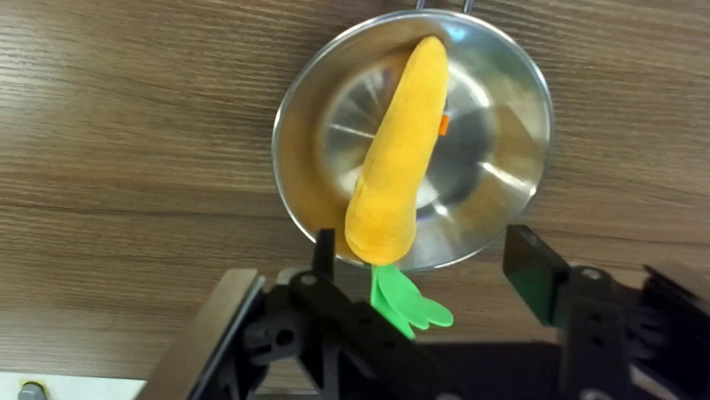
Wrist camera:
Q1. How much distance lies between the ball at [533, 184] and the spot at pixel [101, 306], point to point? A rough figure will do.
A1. ball not visible

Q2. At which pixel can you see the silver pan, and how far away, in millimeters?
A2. [472, 166], 229 mm

